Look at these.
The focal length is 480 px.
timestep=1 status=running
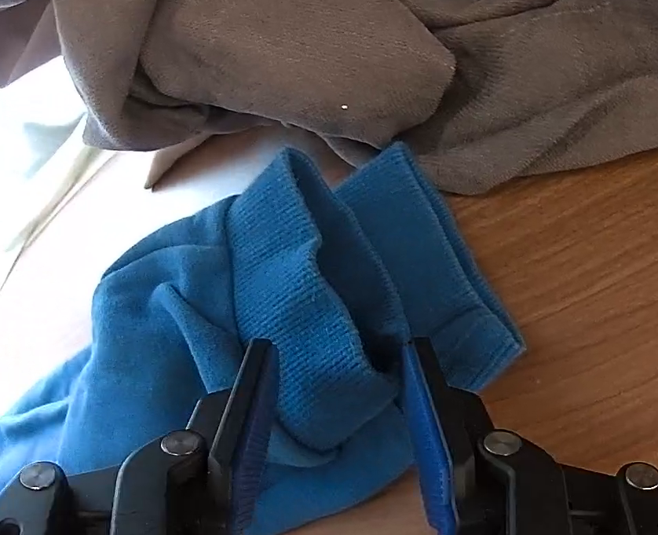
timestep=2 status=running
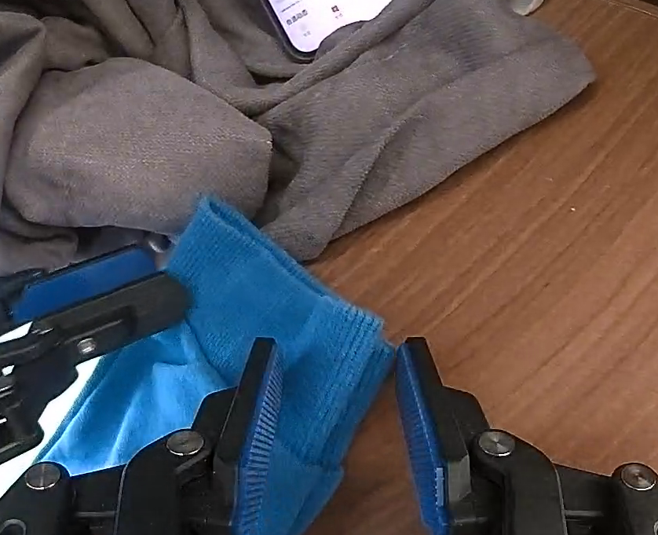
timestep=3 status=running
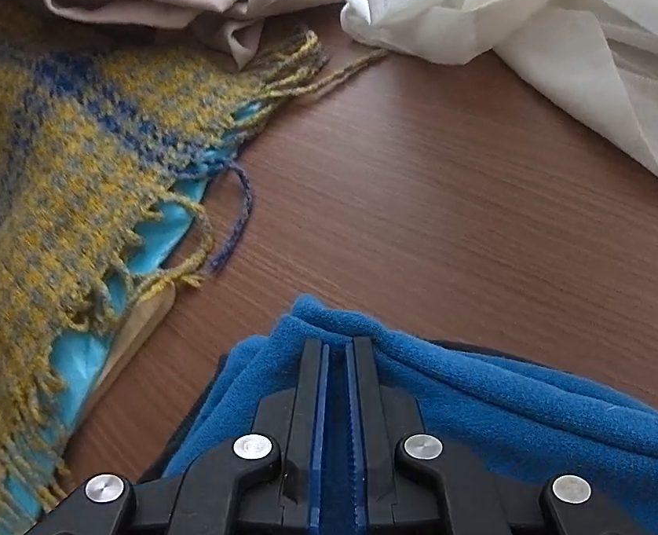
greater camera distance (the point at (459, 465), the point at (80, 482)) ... point at (80, 482)
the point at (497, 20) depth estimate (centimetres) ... 25.1
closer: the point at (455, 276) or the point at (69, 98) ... point at (455, 276)
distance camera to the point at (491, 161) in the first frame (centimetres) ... 14.5
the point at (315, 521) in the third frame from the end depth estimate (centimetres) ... 14.5
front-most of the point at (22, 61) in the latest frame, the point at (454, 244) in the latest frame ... point at (454, 244) in the latest frame
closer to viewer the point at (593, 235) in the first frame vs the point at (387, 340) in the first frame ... point at (593, 235) in the first frame
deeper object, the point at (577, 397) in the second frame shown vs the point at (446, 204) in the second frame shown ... point at (446, 204) in the second frame shown
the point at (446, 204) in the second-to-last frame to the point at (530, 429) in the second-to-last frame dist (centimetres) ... 7.7
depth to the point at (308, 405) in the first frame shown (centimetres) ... 13.5
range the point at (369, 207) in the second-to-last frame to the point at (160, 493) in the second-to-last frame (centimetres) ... 11.0
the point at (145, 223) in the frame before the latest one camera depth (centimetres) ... 16.5
